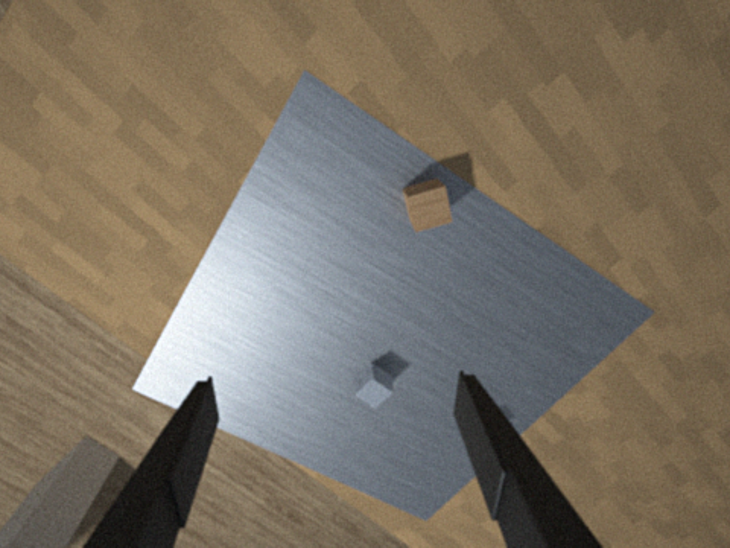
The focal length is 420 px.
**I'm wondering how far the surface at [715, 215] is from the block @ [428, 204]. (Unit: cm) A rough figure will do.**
The distance is about 31 centimeters.

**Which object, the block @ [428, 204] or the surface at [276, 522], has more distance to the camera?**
I think the surface at [276, 522].

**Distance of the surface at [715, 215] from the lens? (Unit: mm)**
About 461 millimeters.

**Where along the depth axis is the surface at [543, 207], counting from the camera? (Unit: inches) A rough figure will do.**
18 inches or so.

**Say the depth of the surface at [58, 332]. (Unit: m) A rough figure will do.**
Roughly 1.21 meters from the viewpoint.

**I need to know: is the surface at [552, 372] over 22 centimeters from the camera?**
Yes

